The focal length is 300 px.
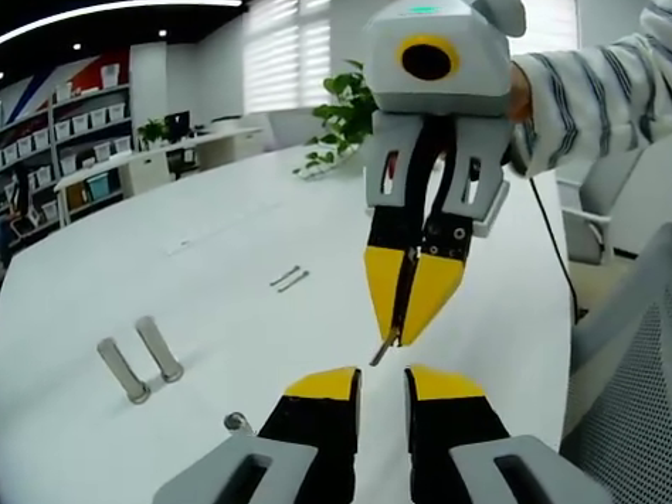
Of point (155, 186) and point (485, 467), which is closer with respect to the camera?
point (485, 467)

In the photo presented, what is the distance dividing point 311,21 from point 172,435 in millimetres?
3671

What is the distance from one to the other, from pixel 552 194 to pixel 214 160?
3.398 meters

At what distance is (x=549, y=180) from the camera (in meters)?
0.792

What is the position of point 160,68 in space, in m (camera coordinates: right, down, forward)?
(-3.131, -3.005, 3.766)

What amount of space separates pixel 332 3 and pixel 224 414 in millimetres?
3512

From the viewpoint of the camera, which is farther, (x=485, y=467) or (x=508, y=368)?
(x=508, y=368)

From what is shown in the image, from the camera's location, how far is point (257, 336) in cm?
29.5

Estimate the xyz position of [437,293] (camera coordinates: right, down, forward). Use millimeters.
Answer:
(46, 19, 131)

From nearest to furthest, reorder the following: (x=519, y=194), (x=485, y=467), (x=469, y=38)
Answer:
(x=485, y=467) → (x=469, y=38) → (x=519, y=194)

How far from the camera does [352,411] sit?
0.259 ft

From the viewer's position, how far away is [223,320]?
0.317m

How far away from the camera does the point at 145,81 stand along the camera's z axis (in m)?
3.625

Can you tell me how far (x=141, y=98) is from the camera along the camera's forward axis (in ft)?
12.058

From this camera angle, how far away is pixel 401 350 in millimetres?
265

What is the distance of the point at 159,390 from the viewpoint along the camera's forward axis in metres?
0.227

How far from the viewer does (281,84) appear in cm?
326.2

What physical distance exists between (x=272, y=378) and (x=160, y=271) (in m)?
0.294

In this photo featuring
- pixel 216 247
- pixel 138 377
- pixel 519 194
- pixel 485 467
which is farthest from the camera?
pixel 519 194

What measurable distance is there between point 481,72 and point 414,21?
1.51 inches

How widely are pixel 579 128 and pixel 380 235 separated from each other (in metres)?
0.186

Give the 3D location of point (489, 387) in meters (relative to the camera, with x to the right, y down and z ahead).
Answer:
(0.126, 0.118, 0.211)

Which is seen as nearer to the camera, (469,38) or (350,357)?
(469,38)
